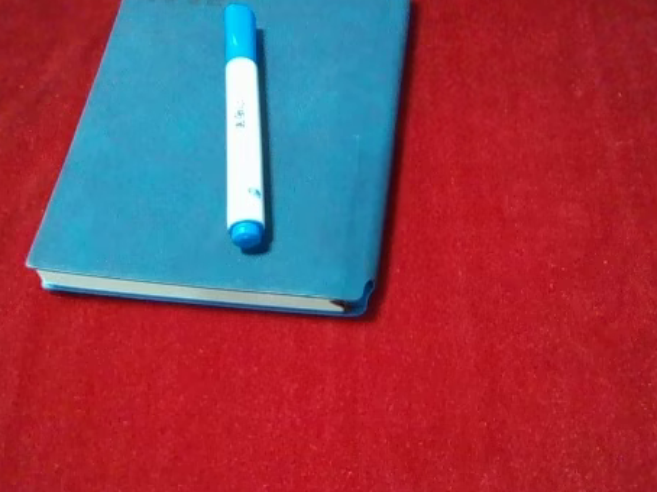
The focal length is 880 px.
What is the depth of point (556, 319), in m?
0.379
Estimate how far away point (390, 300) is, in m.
0.387
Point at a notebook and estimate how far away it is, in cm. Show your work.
Pixel: (317, 168)
Edges: (81, 119), (393, 149)
Size in pixels = sqrt((393 - 81)^2 + (149 - 119)^2) = 313 px
Real size: about 15.1 cm
Depth = focal length * real size / size in pixels = 880 * 15.1 / 313 = 42.5 cm
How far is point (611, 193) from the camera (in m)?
0.414
